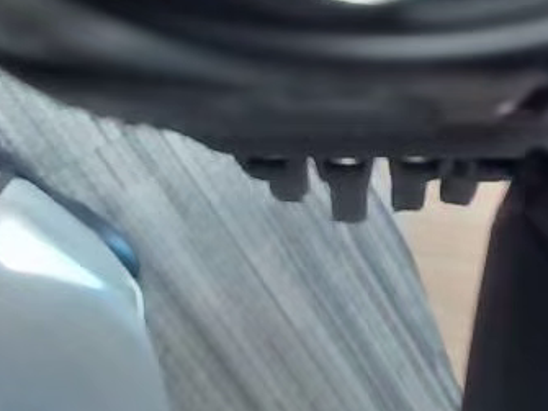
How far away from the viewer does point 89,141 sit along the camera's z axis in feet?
1.76

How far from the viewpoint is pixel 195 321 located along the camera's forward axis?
559 millimetres

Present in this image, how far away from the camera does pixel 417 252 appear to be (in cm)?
59.2

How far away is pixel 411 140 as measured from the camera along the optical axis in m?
0.07

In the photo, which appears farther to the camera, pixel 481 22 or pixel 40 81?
pixel 40 81

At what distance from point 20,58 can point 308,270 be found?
54.4 centimetres

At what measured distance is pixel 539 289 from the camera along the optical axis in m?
0.05

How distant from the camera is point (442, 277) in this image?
55.5cm

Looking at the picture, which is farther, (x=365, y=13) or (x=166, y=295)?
(x=166, y=295)

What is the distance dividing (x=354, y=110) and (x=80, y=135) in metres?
0.51

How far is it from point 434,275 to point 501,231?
54.4cm

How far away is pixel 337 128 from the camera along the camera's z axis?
6.6cm

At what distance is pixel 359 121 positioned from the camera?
0.207 feet

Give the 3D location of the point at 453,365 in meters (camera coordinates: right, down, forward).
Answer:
(0.237, 0.218, 0.611)

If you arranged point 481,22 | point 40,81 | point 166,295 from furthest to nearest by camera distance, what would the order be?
1. point 166,295
2. point 40,81
3. point 481,22

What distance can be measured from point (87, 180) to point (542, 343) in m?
0.53

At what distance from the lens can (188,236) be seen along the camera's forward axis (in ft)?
1.84

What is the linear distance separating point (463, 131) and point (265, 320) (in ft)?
1.77

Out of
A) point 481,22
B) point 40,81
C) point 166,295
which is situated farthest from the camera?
point 166,295

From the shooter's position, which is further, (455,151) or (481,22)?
(455,151)

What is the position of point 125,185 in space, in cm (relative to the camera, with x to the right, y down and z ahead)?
(-14.5, -1.8, 54.5)

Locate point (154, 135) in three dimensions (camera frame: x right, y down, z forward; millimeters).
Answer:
(-119, -71, 552)
